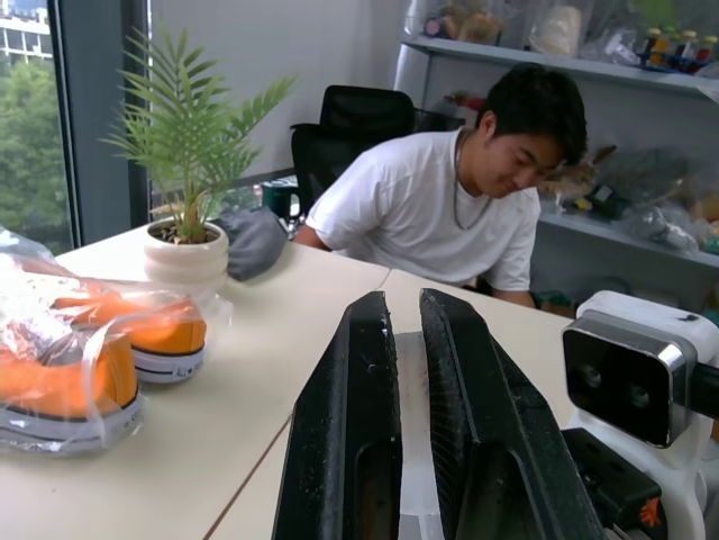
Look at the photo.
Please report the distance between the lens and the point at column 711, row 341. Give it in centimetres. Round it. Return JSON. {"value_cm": 14}
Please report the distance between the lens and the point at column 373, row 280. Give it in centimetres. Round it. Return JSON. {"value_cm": 65}
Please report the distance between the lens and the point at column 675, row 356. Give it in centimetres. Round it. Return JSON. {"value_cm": 14}
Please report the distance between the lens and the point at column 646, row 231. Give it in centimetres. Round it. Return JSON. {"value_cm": 140}
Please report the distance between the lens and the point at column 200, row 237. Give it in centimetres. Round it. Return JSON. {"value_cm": 48}
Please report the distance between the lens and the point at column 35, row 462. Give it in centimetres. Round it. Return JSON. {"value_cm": 28}
